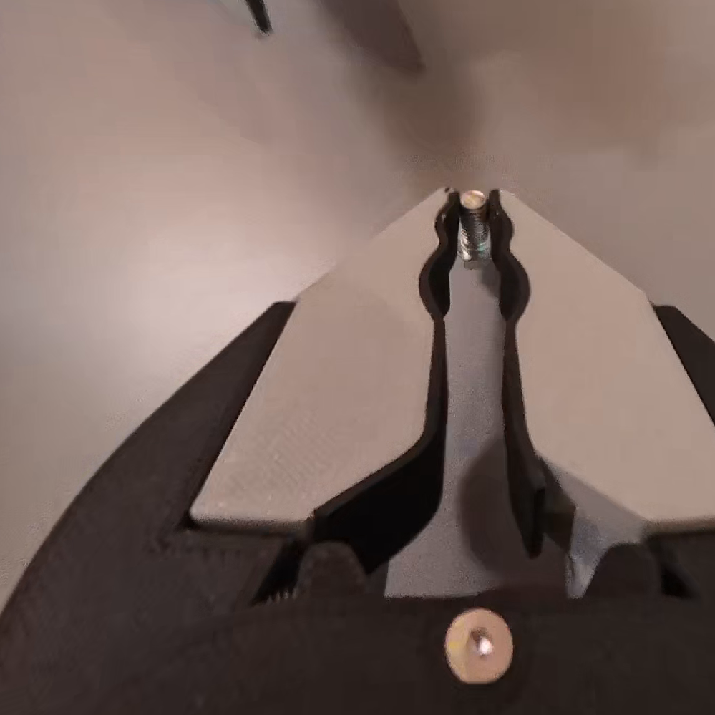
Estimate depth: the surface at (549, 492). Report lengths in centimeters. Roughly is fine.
7 centimeters
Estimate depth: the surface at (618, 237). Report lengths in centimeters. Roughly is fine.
16 centimeters
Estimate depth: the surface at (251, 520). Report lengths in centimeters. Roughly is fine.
7 centimeters
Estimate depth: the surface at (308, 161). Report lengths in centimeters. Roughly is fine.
19 centimeters
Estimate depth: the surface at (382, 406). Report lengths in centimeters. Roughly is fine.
8 centimeters
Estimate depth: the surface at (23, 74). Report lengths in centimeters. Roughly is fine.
24 centimeters
